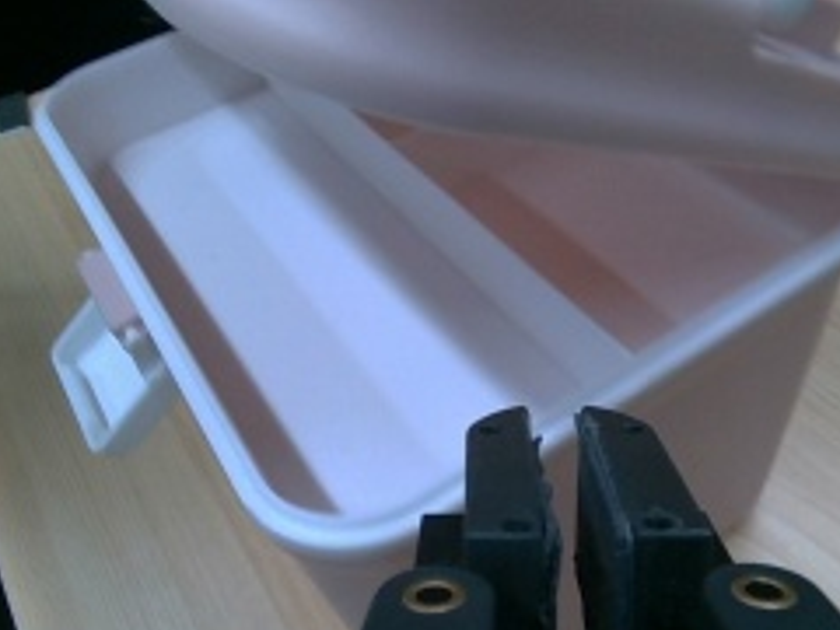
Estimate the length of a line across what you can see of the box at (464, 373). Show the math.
Actual size ≈ 18.1 cm
Opposite edges: (128, 300), (778, 441)
Size in pixels = √((778 − 128)² + (441 − 300)²) = 665 px
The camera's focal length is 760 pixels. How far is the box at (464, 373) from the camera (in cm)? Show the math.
Distance from the camera = focal length × actual size / size in pixels = 760 × 18.1 / 665 = 20.7 cm
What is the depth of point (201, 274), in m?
0.223
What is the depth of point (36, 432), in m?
0.334
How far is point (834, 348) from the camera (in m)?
0.314
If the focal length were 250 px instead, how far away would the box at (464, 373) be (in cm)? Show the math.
Distance from the camera = focal length × actual size / size in pixels = 250 × 18.1 / 665 = 6.8 cm
